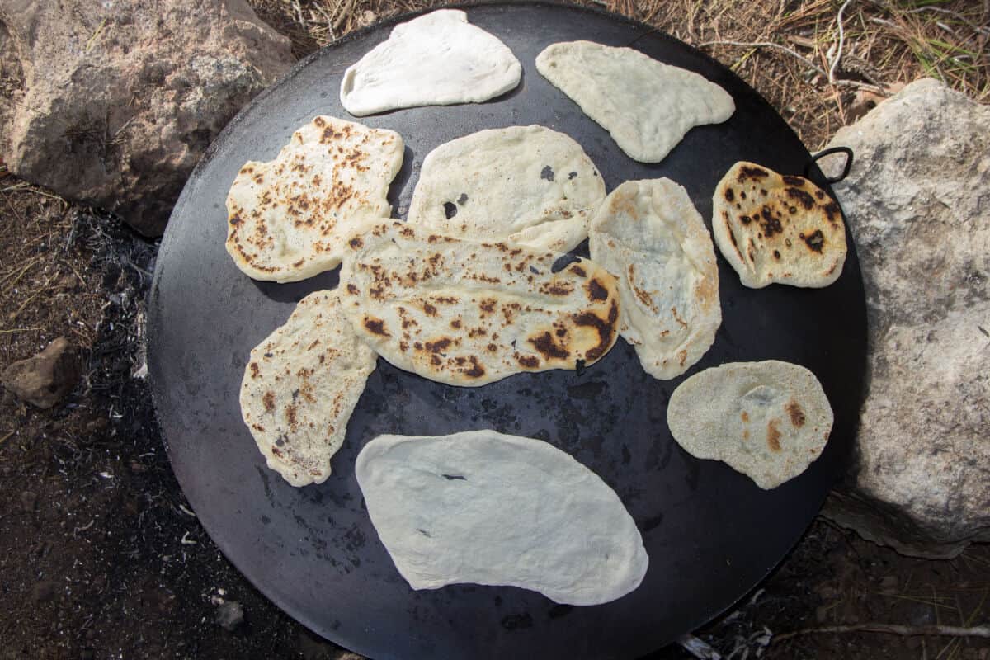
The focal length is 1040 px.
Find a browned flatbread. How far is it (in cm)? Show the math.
Pixel: (777, 228)
Edges: (716, 188), (841, 271)
Size in the image = sqrt((841 - 716)^2 + (271 - 188)^2) = 150 px
Real size: about 11.1 cm
Depth = focal length * real size / size in the image = 1040 * 11.1 / 150 = 77.0 cm
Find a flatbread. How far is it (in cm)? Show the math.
Pixel: (499, 516)
Edges: (355, 472), (648, 557)
Size in the image = sqrt((648 - 355)^2 + (557 - 472)^2) = 305 px
Real size: about 21.0 cm
Depth = focal length * real size / size in the image = 1040 * 21.0 / 305 = 71.6 cm
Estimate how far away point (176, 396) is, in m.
0.795
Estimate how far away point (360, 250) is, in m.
0.712
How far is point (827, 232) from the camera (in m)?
0.779
